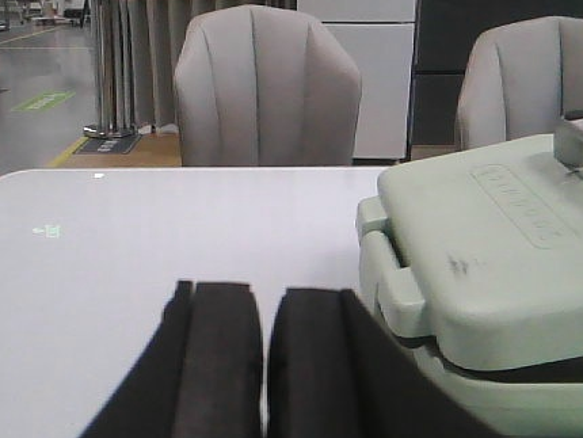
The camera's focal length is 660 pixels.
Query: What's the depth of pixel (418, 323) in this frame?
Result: about 0.39 meters
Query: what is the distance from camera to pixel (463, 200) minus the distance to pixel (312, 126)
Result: about -1.27 meters
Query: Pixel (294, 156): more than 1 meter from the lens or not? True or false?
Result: true
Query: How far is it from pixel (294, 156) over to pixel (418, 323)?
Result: about 1.42 meters
